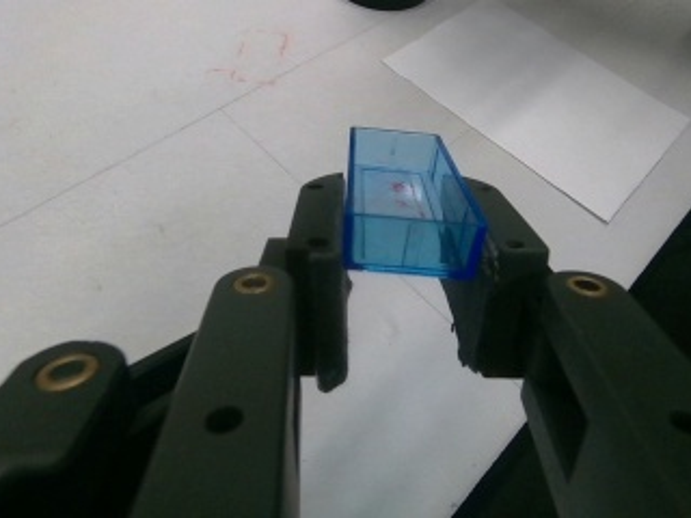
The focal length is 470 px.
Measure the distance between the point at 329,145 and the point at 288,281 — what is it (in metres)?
0.163

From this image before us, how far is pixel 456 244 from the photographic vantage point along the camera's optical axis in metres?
0.090

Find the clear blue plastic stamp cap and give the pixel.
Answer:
(404, 216)

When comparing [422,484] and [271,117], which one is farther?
[271,117]

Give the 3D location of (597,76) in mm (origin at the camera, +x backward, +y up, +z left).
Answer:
(-275, 110, -151)

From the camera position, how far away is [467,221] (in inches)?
3.52

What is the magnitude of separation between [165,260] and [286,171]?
0.222ft

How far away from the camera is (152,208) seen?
206 mm

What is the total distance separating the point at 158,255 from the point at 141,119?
0.078 m

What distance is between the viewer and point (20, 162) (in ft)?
0.697

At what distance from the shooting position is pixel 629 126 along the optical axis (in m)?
0.256

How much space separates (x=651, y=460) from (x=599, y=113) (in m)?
0.260

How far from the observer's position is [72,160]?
215mm

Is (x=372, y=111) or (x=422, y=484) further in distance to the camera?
(x=372, y=111)

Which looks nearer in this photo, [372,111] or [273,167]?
[273,167]

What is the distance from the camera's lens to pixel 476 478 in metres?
0.163

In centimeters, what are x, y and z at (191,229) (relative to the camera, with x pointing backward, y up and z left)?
(-20.3, 1.2, 6.6)

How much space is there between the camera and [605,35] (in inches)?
11.61
